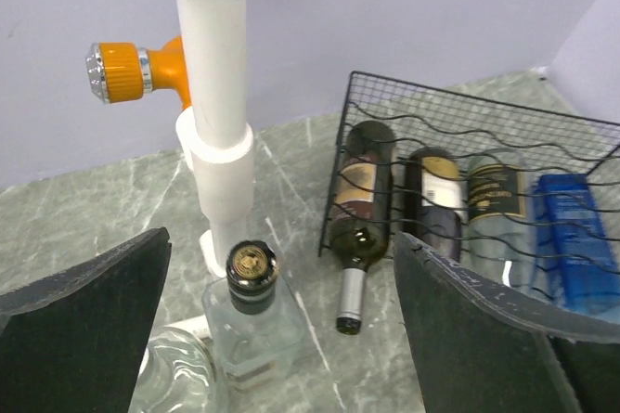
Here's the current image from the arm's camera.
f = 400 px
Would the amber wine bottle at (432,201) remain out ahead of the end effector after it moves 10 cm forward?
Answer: yep
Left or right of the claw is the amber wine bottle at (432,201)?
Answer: right
